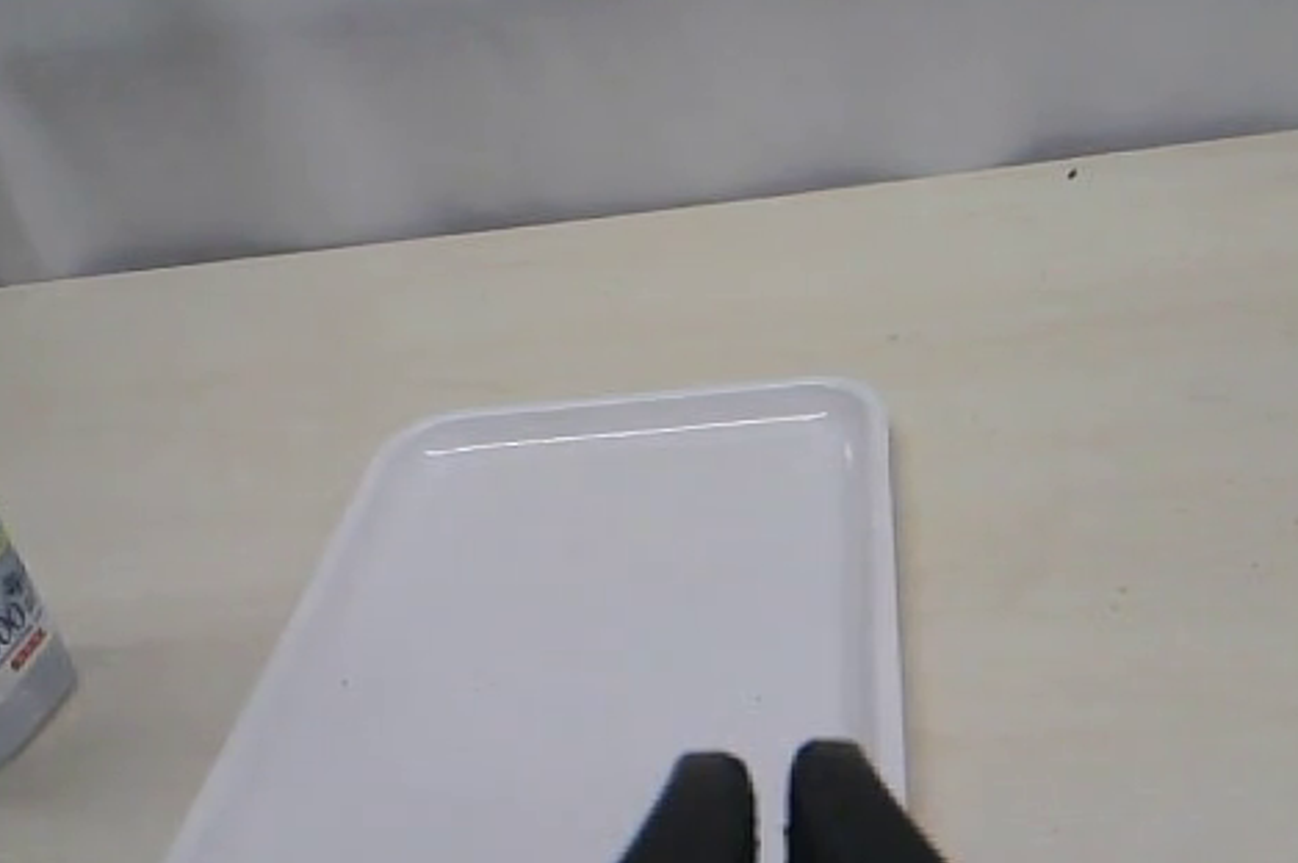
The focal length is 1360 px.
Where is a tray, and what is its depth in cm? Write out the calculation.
Position in the image: (579, 640)
Edges: (257, 691), (901, 686)
Size in pixels = √((901 - 257)² + (691 - 686)²) = 644 px
Real size ≈ 19.6 cm
Depth = focal length × real size / size in pixels = 1360 × 19.6 / 644 = 41.4 cm
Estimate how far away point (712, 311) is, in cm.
61.5
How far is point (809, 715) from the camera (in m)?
0.39
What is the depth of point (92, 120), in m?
0.70
